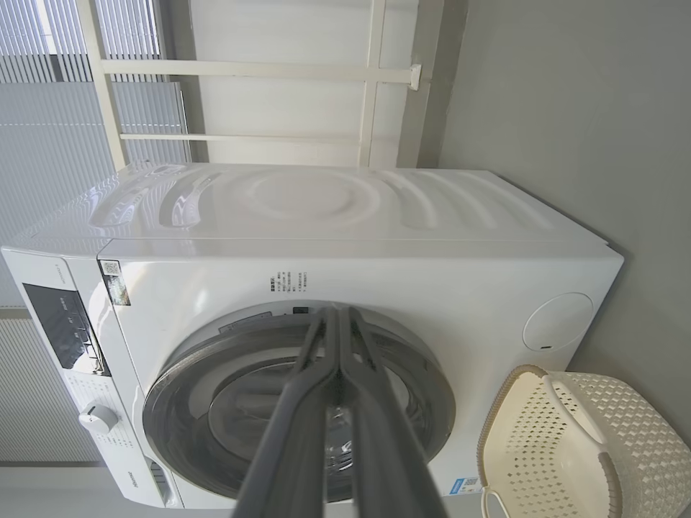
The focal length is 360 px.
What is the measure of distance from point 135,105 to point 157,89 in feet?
0.29

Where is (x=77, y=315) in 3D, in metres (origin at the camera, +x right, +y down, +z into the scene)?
(-0.329, 0.070, 0.412)

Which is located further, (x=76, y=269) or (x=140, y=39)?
(x=140, y=39)

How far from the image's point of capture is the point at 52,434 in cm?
158.4

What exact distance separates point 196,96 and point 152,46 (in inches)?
6.84

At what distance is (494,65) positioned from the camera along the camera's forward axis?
82.7cm

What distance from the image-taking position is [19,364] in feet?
4.61

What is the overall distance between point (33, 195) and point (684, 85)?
5.428 feet

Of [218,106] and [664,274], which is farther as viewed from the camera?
[218,106]

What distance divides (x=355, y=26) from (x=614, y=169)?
33.93 inches

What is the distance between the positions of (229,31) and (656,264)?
1150 millimetres

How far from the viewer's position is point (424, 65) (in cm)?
105.0

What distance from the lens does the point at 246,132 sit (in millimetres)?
1164

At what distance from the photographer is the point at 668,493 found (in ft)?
1.13

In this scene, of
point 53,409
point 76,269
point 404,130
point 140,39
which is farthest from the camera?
point 53,409

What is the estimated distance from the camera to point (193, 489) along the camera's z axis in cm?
59.0

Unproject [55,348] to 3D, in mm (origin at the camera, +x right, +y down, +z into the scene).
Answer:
(-383, 119, 440)

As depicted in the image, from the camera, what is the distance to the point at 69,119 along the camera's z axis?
1.07m

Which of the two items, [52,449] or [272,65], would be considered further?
[52,449]

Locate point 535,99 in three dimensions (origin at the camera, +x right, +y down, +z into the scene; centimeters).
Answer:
(36.7, -30.9, 69.4)

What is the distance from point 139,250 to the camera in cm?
39.3

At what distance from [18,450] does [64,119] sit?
1661mm

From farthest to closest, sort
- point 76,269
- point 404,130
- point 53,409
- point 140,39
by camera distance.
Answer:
point 53,409
point 404,130
point 140,39
point 76,269
